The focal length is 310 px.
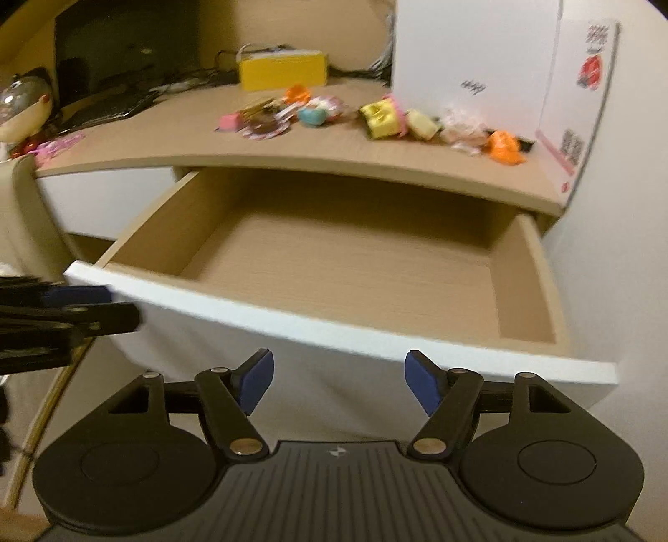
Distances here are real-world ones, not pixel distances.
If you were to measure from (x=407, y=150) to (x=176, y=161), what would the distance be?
28.1cm

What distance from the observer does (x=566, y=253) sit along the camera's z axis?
0.245 meters

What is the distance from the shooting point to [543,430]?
5.5 cm

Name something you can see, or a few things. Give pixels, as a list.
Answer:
- drawer (334, 267)

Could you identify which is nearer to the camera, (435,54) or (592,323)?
(592,323)

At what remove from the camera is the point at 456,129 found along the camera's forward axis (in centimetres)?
30.4

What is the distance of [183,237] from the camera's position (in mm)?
346

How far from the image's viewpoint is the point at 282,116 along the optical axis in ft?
1.161

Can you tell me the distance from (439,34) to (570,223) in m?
0.262

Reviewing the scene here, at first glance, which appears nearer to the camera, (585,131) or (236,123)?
(585,131)

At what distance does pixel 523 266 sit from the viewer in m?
0.267

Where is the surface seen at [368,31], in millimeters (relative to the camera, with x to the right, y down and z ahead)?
(60, -569, 501)

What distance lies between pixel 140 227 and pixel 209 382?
276mm

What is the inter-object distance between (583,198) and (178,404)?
330 millimetres

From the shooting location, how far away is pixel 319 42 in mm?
538

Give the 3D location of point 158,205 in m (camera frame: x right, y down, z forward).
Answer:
(-0.205, -0.096, 0.297)

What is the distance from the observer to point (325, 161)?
11.55 inches
